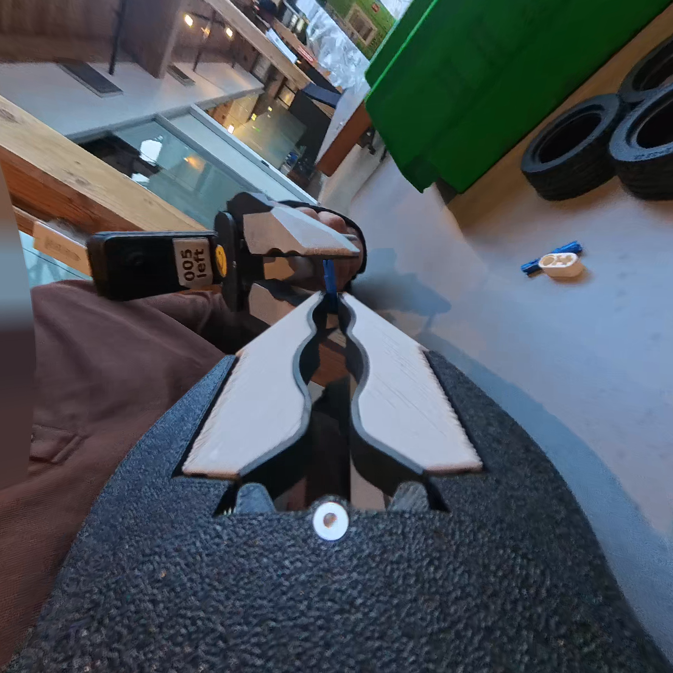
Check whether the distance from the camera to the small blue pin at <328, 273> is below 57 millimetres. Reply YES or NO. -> NO
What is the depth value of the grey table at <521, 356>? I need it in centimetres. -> It's about 13.7 centimetres away.
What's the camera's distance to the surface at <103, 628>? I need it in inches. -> The surface at <103, 628> sits about 1.6 inches away.
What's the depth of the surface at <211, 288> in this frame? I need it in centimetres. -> Around 80.8 centimetres.
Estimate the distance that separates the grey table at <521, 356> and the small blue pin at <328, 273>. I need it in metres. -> My estimate is 0.094 metres.
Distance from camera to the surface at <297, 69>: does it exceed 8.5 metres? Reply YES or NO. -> NO
